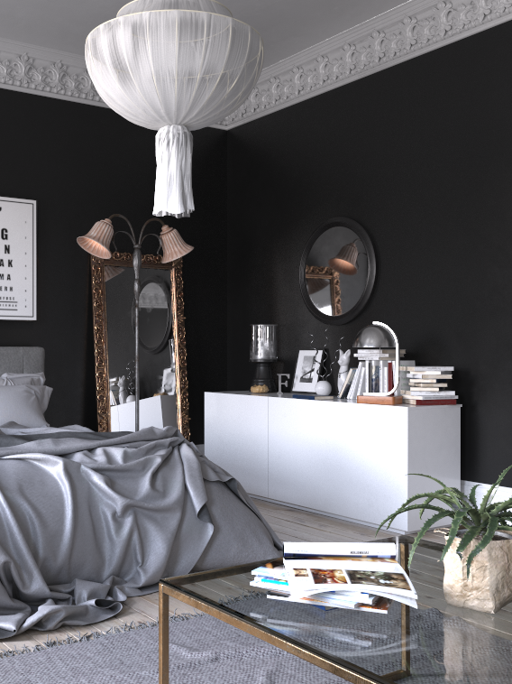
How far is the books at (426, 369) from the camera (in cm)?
574.4
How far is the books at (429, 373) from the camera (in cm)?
576.0
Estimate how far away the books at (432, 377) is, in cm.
574.6
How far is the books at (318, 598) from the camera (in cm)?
222.9
